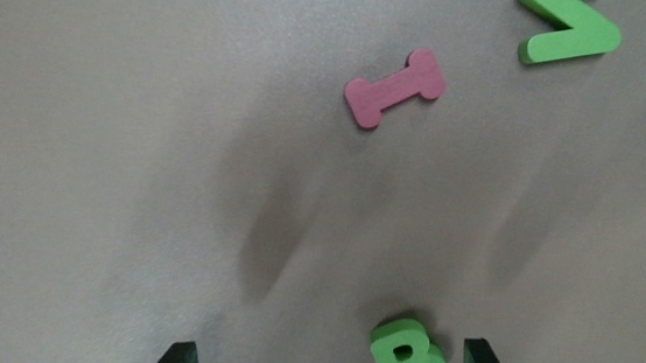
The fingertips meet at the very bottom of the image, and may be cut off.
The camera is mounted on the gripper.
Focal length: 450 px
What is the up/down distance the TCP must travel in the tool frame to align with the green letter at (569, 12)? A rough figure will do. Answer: Up by 12 cm
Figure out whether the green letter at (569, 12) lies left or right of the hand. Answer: Right
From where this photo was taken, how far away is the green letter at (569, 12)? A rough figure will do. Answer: 15 cm
